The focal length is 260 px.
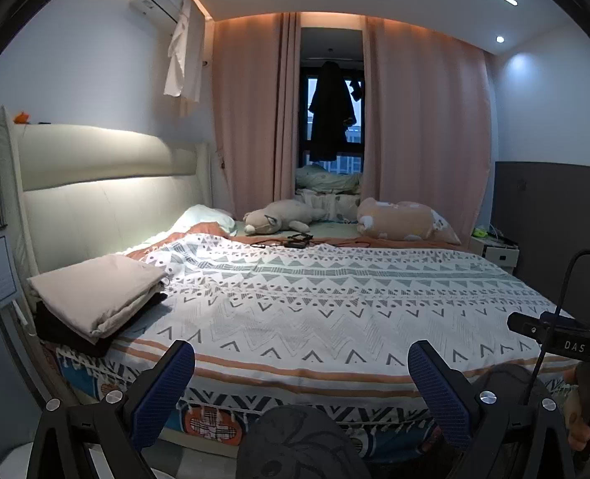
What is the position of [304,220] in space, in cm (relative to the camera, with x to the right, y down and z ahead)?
(6.3, -13.1, 172.4)

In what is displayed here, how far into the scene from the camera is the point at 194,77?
4.630 ft

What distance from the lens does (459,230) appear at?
72.63 inches

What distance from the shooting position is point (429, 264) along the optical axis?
987mm

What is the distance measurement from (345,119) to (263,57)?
959 mm

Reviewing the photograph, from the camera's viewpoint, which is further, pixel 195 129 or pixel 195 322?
pixel 195 129

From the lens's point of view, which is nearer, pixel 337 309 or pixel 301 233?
pixel 337 309

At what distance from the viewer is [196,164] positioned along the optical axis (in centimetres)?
188.5

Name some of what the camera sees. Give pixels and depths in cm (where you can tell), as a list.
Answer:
- padded cream headboard (102,211): 83.1 cm
- dark patterned knee (298,465)
- pink curtains (252,115): 186.0 cm
- folded black garment (69,332)
- folded beige cloth (98,294): 43.2 cm

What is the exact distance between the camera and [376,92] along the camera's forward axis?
1737 millimetres

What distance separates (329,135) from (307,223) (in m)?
0.99

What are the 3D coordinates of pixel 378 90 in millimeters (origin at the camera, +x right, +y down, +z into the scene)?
(657, -1216, 1721)

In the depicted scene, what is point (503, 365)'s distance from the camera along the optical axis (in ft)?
1.10

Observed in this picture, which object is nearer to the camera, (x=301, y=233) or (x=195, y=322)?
(x=195, y=322)

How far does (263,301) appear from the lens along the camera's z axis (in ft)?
2.14

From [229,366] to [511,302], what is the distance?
0.85m

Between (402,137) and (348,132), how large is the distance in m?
0.97

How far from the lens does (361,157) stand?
2.76 meters
